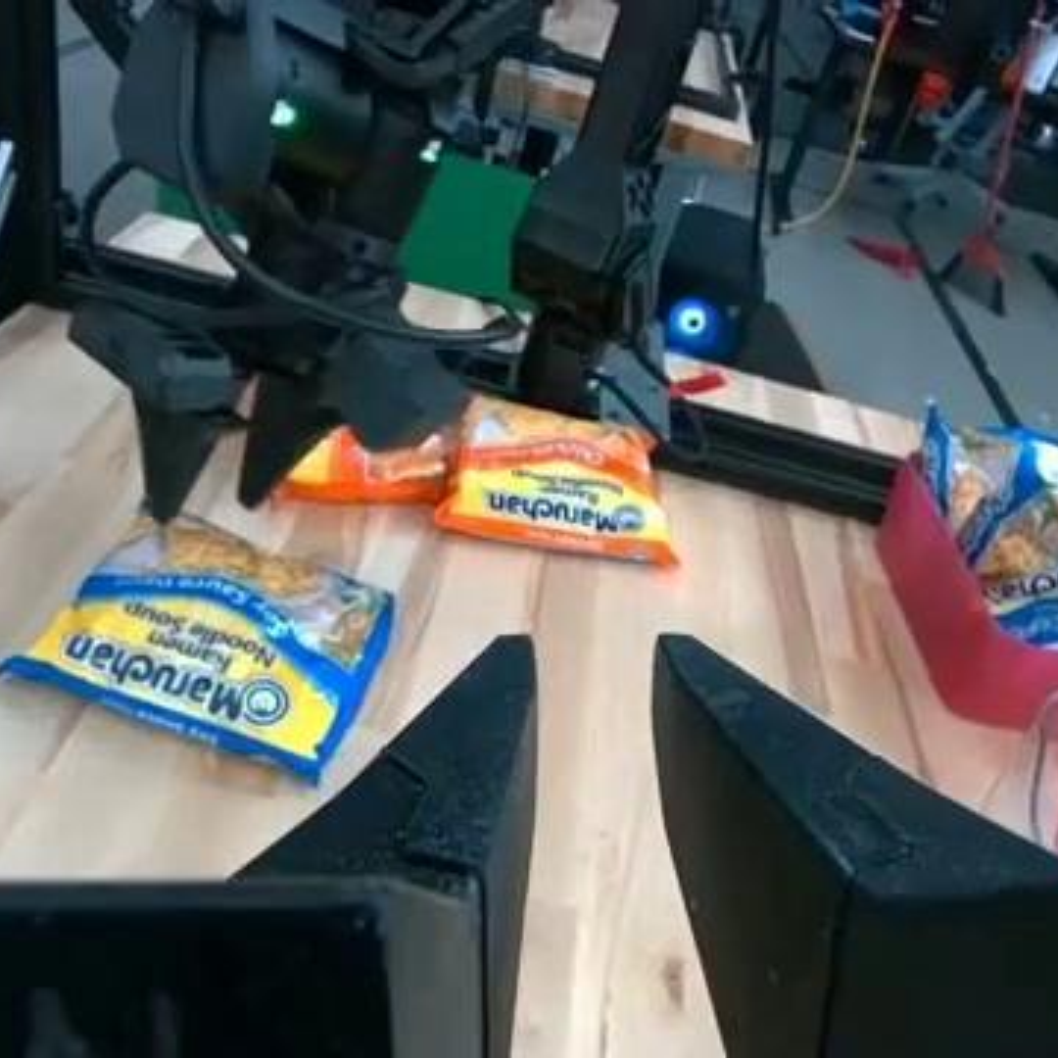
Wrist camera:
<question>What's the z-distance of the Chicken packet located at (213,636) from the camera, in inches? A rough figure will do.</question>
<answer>16</answer>
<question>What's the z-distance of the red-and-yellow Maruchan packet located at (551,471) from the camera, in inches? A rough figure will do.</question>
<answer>23</answer>
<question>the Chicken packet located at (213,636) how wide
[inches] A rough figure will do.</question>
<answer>5</answer>
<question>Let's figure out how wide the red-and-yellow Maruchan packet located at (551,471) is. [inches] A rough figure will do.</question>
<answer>5</answer>
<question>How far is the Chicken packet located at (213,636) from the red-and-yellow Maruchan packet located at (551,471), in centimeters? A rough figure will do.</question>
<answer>24</answer>
